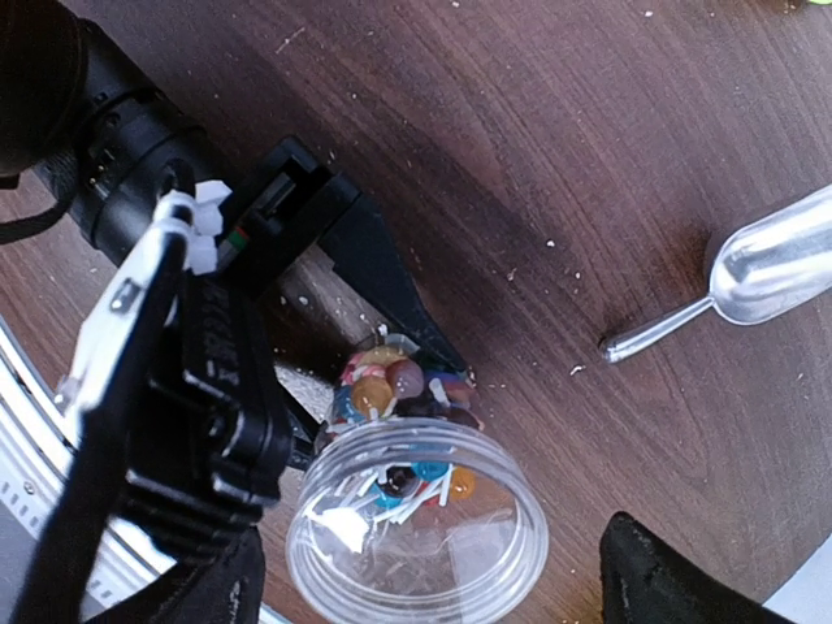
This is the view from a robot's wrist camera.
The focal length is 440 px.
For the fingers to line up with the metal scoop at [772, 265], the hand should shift 194 millimeters to the right.
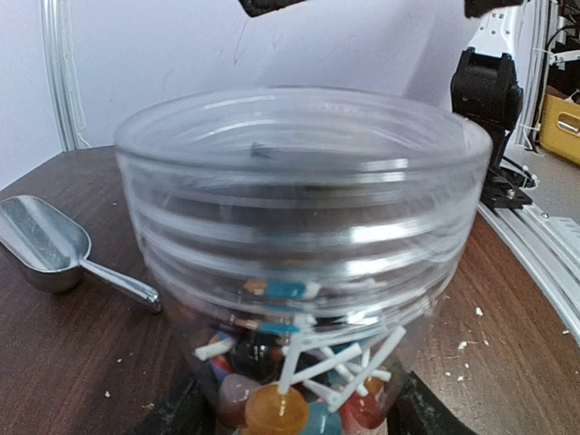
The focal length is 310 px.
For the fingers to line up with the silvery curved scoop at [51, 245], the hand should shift 187 millimeters to the left.
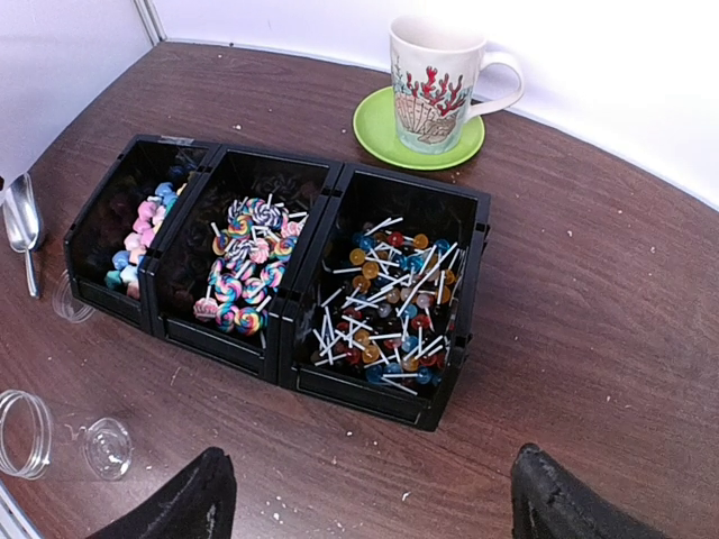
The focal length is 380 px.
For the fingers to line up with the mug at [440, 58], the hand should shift 62 millimeters to the right.
